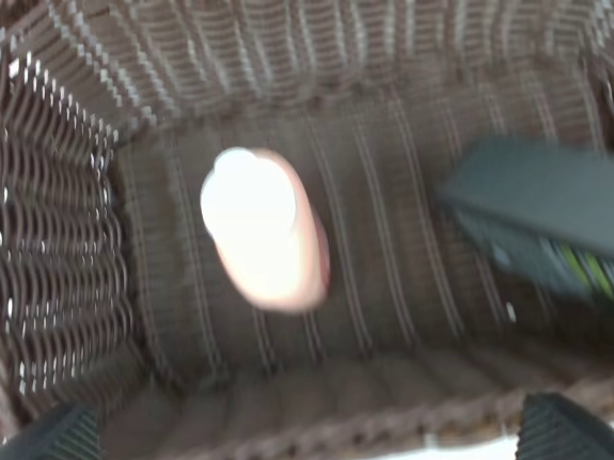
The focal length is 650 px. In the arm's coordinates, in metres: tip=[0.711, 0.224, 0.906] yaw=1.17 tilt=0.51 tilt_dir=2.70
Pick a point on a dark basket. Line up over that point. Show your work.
Dark basket: pixel (90, 112)
Spot straight below the gripper: (287, 366)
Gap right in the picture ≈ -0.086 m
Gap up in the picture ≈ 0.112 m
Picture right, in the arm's axes = (cos(yaw), sin(yaw)) = (cos(1.17), sin(1.17)) = (0.390, 0.921)
Picture up, in the arm's axes = (-sin(yaw), cos(yaw)) = (-0.921, 0.390)
Move = gap right × picture right + gap up × picture up = -0.086 × (0.390, 0.921) + 0.112 × (-0.921, 0.390) = (-0.137, -0.036) m
New position = tip + move = (0.711, 0.224) + (-0.137, -0.036) = (0.574, 0.188) m
Distance to move = √((-0.137)² + (-0.036)²) = 0.142 m
Lined up to begin with (within 0.02 m)? 0.142 ≥ 0.02, so no
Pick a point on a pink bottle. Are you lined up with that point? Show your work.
Pink bottle: pixel (264, 226)
Spot straight below the gripper: (287, 366)
Gap right in the picture ≈ -0.009 m
Gap up in the picture ≈ 0.046 m
Picture right, in the arm's axes = (cos(yaw), sin(yaw)) = (cos(1.17), sin(1.17)) = (0.390, 0.921)
Picture up, in the arm's axes = (-sin(yaw), cos(yaw)) = (-0.921, 0.390)
Move = gap right × picture right + gap up × picture up = -0.009 × (0.390, 0.921) + 0.046 × (-0.921, 0.390) = (-0.046, 0.010) m
New position = tip + move = (0.711, 0.224) + (-0.046, 0.010) = (0.665, 0.234) m
Distance to move = √((-0.046)² + 0.010²) = 0.047 m
Lined up (within 0.02 m)? 0.047 ≥ 0.02, so no
